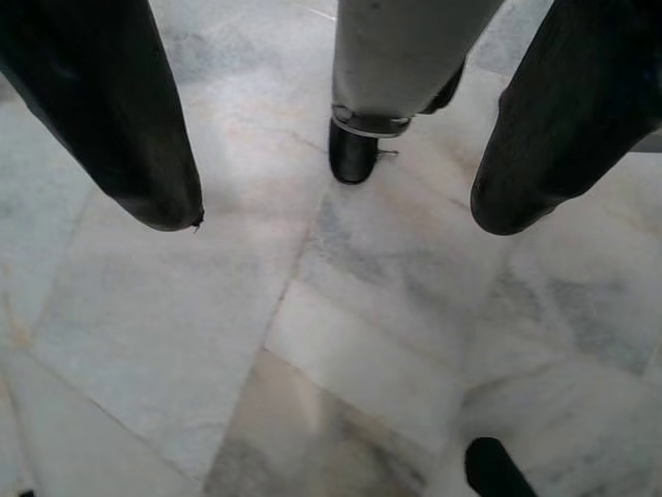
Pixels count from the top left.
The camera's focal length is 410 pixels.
[request] Guess how far point (171,300) is from the lens. I need it in millimetres. Number only.
[reply] 615
[request] Depth of point (233,170) from the viewer? I need it in millimetres. Number only.
[reply] 608
[request] Need depth of point (492,265) from the camera. I need it in millimetres. Number only.
[reply] 612
[request] For this image, determine the depth of point (291,103). I need it in millimetres. Number only.
[reply] 605
[request] What's the length of the vector from point (344,275) to point (127,202)? I need it in millimetres. Number only.
[reply] 536
[request] Order point (344,275) and point (127,202) by distance to the camera: which is closest?
[reply] point (127,202)
